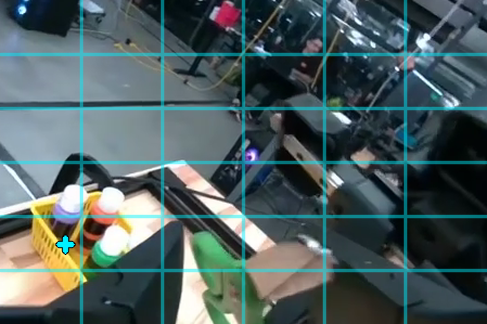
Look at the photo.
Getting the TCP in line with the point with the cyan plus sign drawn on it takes 19.7 cm left and 17.4 cm down.
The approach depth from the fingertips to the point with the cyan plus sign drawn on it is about 28.6 cm.
